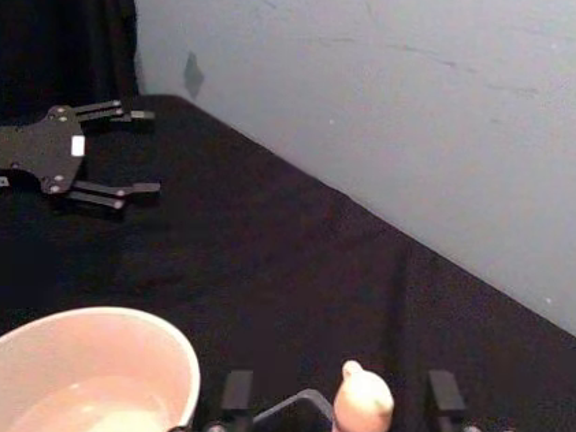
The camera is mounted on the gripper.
Is the spot at pixel [211, 110] in excess of 170 cm from the lens? True or false? Answer: false
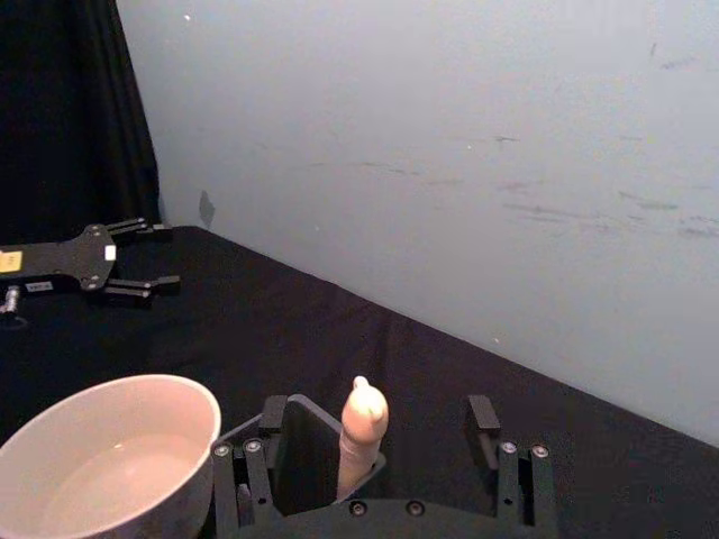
Is the spot at pixel [372, 429] in excess of 7.6 cm from the lens? True or false? Answer: true
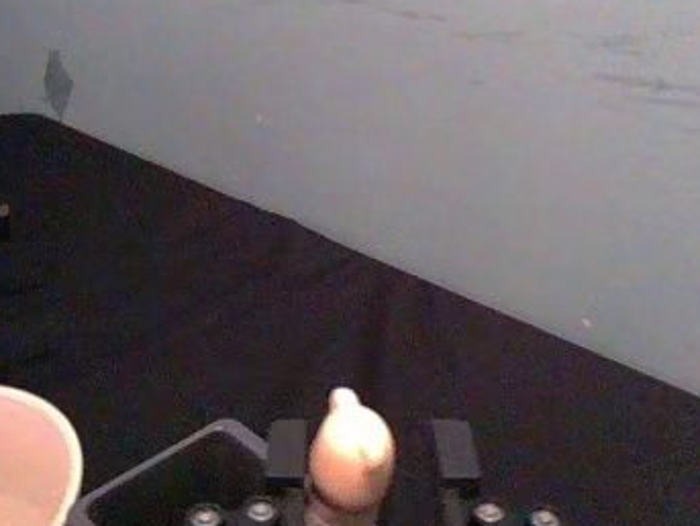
Is the spot at pixel [105, 508] in excess of 10 cm from the lens? True or false? Answer: true
